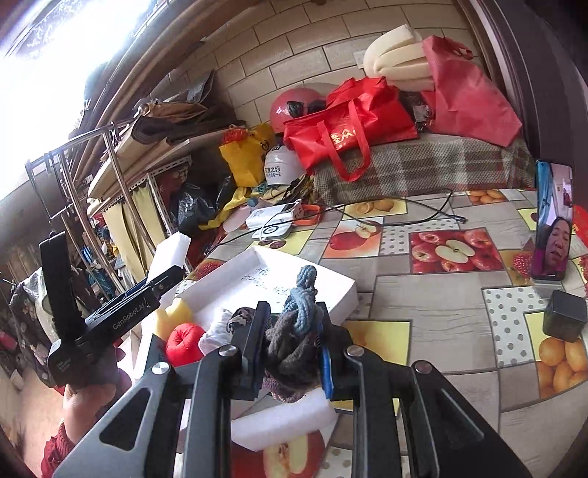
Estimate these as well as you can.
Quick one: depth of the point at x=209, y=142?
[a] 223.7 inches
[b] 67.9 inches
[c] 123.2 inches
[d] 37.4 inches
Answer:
d
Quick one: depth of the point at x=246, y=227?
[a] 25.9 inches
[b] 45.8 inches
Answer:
a
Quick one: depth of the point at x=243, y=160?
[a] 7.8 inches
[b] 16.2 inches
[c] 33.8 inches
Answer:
c
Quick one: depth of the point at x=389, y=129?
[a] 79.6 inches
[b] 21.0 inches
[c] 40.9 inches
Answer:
b
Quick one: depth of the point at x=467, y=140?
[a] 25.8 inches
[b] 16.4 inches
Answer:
b
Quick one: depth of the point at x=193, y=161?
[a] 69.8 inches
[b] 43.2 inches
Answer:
b
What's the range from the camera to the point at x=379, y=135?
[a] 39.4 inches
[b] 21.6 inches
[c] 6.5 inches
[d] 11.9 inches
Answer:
b
